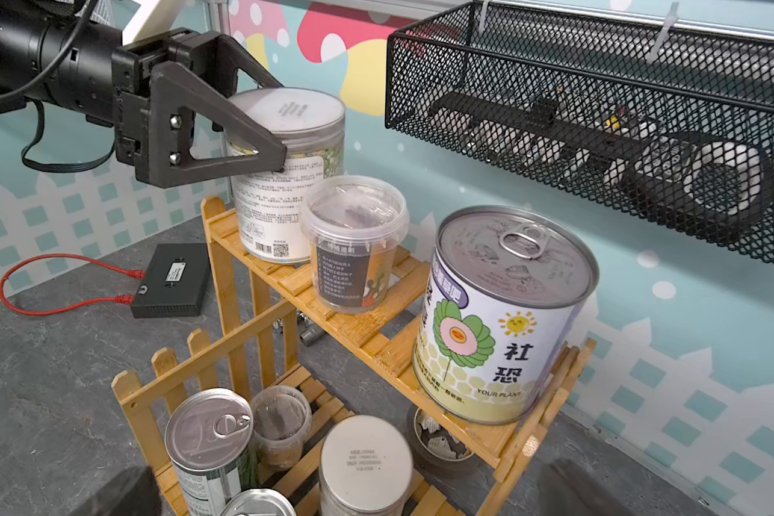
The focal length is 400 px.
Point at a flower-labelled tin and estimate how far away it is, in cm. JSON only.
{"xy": [504, 318], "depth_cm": 17.7}
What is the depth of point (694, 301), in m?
0.448
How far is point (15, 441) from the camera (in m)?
0.486
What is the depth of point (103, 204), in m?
0.771
